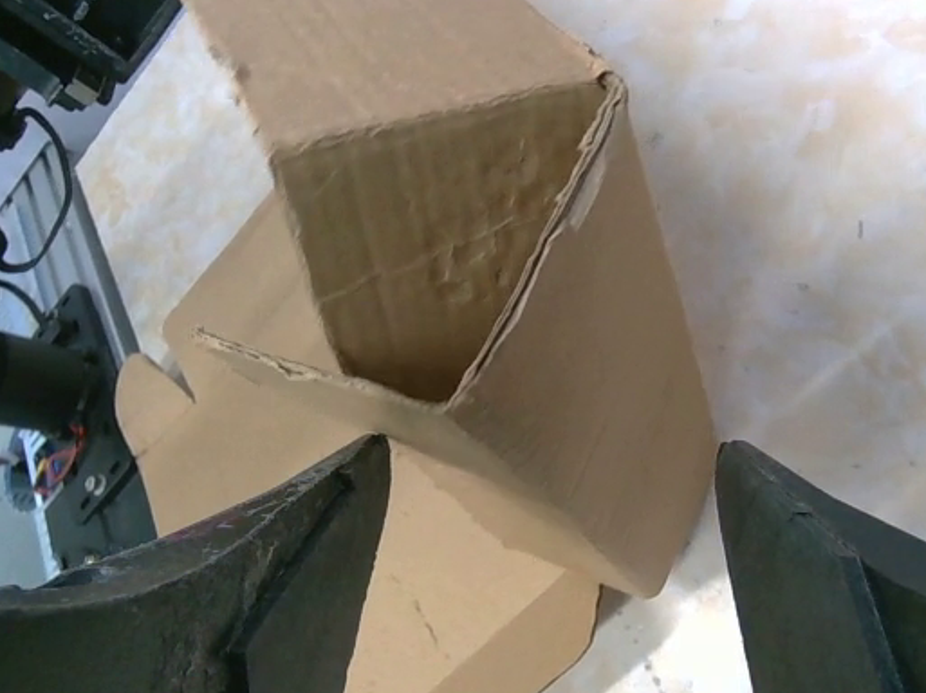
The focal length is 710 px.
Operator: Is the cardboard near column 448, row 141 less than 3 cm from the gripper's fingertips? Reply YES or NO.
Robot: NO
